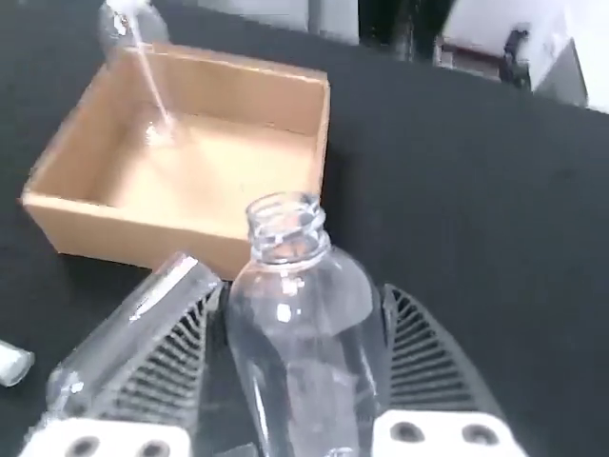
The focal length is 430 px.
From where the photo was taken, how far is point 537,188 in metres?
0.32

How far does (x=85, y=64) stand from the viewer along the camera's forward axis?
37.4 centimetres

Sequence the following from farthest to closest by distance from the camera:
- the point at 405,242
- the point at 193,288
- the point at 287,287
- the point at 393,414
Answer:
1. the point at 405,242
2. the point at 193,288
3. the point at 287,287
4. the point at 393,414

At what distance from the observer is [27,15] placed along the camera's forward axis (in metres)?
0.41

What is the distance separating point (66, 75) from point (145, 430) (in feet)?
1.22

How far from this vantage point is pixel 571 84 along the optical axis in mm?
892

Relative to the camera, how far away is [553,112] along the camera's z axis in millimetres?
366

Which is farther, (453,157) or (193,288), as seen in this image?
(453,157)

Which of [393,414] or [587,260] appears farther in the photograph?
[587,260]

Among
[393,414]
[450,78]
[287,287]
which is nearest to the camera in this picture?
[393,414]

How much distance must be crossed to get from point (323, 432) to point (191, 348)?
4.0 cm

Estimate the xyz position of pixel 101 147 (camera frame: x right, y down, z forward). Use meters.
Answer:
(-0.129, -0.051, 0.283)

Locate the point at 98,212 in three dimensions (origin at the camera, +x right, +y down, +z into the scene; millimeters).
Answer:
(-105, -6, 225)

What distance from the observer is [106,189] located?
0.29 metres

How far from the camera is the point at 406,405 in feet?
0.28

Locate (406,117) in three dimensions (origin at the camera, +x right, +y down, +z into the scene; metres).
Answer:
(0.087, -0.087, 0.350)

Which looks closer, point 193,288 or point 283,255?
point 283,255

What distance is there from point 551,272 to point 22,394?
0.32m

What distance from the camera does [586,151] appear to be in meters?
0.34

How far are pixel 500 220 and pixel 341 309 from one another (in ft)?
0.76

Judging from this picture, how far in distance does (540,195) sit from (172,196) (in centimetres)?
26.2

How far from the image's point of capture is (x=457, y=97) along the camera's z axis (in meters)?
0.37
